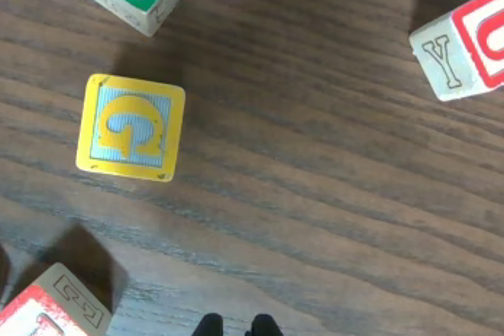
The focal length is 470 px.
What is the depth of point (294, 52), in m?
0.18
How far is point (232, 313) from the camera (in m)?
0.18
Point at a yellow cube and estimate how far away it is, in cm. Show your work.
Position in the image: (133, 107)
Edges: (81, 120), (180, 134)
Apparent size = √((180 - 81)² + (134 - 120)²) = 100 px
True size ≈ 3.0 cm
Distance from the camera = focal length × true size / apparent size = 470 × 3.0 / 100 = 14.1 cm
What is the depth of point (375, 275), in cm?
18.8
